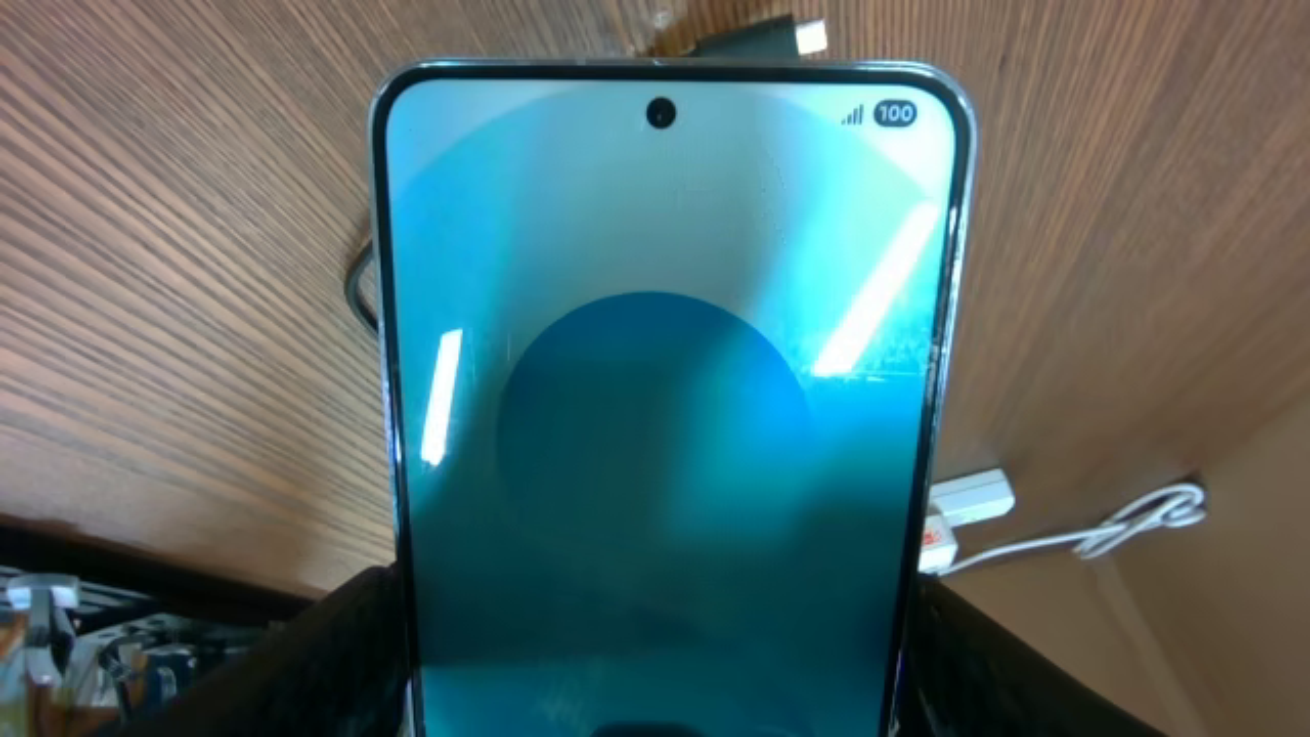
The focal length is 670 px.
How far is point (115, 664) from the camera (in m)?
0.391
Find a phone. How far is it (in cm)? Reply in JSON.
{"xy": [670, 226], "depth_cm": 6.8}
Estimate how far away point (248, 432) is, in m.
0.275
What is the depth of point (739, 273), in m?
0.069
